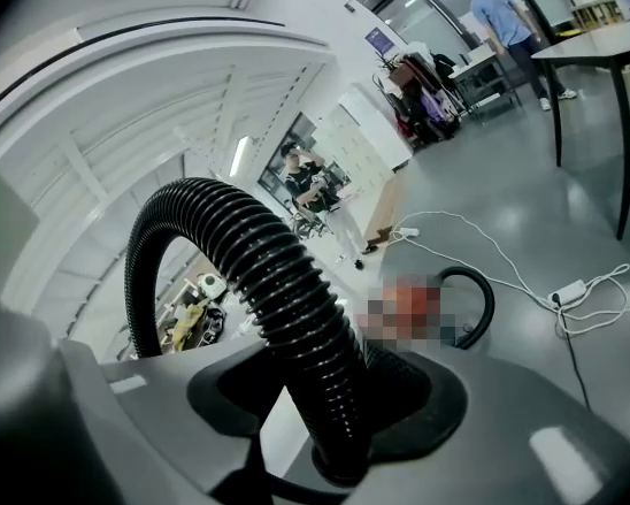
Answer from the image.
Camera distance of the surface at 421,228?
Approximately 52.2 inches.
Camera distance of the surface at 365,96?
Approximately 93.3 inches.
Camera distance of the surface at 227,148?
Approximately 124.2 inches.
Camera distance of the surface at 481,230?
Approximately 32.9 inches.
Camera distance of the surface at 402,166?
Approximately 117.3 inches.
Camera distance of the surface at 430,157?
Approximately 80.9 inches.
